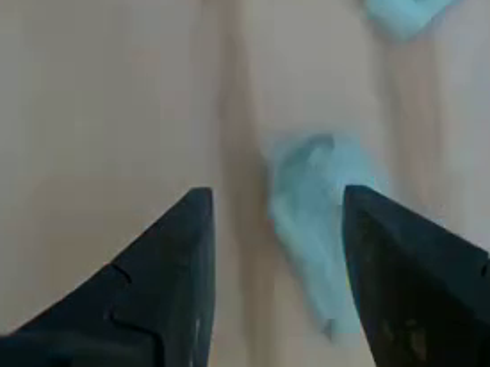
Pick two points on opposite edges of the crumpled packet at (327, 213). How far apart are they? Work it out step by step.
True span ≈ 5.2 cm
Opposite edges: (327, 132), (327, 335)
Apparent span = 335 − 132 = 203 px
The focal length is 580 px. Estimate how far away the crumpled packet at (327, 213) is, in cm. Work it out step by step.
Depth = focal length × true span ÷ apparent span = 580 × 5.2 ÷ 203 = 14.9 cm
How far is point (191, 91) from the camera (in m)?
0.147
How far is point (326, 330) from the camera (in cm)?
14.7
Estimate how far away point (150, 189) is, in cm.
14.1
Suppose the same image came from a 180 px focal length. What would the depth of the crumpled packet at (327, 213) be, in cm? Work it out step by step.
Depth = focal length × true span ÷ apparent span = 180 × 5.2 ÷ 203 = 4.6 cm
